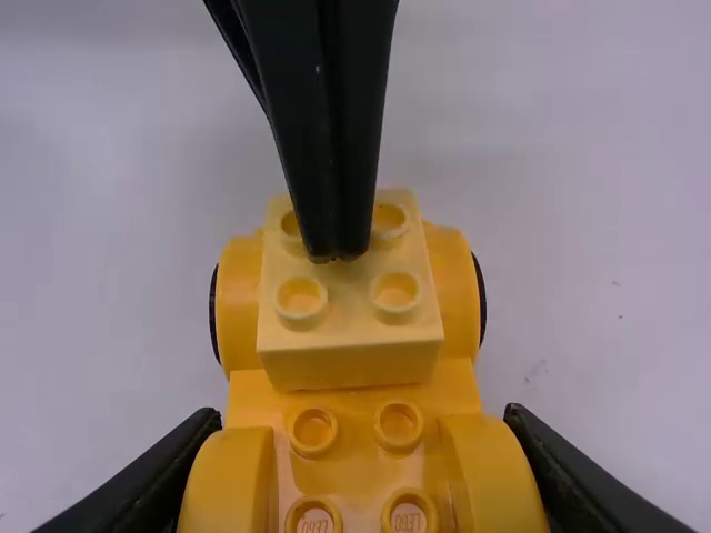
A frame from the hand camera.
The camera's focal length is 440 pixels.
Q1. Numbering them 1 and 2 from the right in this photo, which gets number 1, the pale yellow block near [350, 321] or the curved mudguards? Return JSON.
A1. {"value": "the pale yellow block"}

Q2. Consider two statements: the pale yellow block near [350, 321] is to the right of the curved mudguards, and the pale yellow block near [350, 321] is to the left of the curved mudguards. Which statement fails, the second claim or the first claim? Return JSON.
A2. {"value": "the second claim"}

